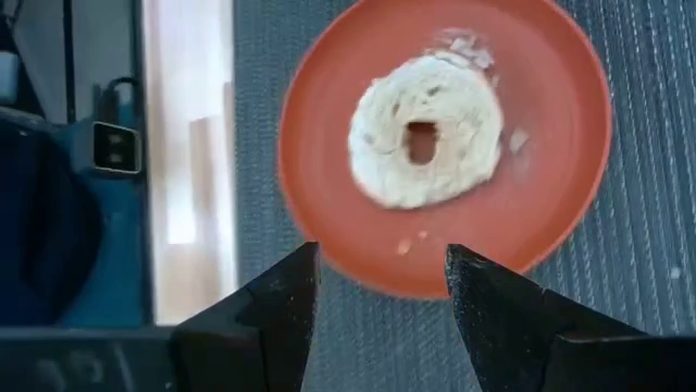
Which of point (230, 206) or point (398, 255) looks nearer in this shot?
point (398, 255)

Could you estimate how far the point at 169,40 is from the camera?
35.1 centimetres

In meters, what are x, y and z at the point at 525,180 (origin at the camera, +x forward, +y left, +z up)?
(0.208, -0.102, 0.011)

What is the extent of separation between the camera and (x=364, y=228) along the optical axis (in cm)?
24.0

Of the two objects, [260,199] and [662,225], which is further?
[260,199]

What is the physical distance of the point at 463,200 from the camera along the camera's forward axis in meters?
0.22

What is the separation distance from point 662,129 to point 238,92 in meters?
0.30

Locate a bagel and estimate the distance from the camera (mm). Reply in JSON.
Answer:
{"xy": [424, 131], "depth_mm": 223}

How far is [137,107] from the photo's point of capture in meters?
0.36

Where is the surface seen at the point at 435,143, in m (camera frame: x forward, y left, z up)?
(0.219, -0.051, 0.035)

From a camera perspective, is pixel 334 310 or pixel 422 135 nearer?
pixel 422 135

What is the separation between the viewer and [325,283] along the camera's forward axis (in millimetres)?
263

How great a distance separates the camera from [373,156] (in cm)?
23.1

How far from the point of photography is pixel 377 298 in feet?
0.81

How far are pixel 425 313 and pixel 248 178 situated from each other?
0.18 m

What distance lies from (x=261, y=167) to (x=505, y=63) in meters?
0.20

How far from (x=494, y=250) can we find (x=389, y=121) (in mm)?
100

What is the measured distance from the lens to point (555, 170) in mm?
201
